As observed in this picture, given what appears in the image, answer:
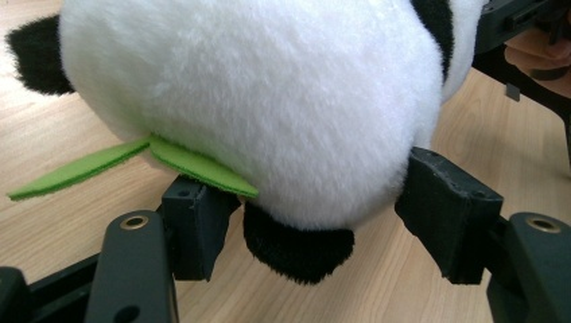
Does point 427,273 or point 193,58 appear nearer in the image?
point 193,58

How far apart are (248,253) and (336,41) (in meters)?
0.134

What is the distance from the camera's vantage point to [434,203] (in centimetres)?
7.8

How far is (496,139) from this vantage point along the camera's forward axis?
345mm

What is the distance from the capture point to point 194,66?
0.292ft

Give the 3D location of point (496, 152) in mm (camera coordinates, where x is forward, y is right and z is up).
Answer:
(326, 239, 9)

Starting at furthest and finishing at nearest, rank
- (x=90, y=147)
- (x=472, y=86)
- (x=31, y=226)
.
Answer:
(x=472, y=86) → (x=90, y=147) → (x=31, y=226)

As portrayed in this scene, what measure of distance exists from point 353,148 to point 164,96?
0.063m

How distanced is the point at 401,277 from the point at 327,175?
0.142 m

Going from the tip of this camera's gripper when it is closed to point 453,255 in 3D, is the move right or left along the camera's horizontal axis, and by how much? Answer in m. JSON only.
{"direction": "right", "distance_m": 0.031}

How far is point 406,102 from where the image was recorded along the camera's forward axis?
3.94 inches

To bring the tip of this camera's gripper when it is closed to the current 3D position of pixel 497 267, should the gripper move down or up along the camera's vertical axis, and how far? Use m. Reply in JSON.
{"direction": "down", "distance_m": 0.018}

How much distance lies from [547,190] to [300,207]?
342 millimetres

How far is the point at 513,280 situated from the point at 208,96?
0.299 ft

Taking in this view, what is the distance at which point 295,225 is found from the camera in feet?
0.337

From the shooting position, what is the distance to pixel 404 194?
92mm

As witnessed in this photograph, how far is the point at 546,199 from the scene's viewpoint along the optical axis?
0.960 ft

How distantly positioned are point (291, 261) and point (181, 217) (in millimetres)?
44

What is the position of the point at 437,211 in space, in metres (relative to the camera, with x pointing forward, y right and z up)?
(0.077, 0.040, -0.014)

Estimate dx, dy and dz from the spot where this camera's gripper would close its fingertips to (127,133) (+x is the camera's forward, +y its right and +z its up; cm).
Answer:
(0.3, -7.3, 1.7)

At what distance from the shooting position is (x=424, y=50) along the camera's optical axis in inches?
4.11

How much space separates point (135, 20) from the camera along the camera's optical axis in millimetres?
89

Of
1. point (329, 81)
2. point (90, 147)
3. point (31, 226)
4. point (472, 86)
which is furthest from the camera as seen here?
point (472, 86)

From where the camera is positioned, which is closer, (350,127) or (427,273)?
(350,127)

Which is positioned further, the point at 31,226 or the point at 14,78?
the point at 14,78

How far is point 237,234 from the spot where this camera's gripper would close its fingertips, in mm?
90

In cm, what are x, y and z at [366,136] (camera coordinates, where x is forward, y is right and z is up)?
(9.3, 2.6, 0.8)
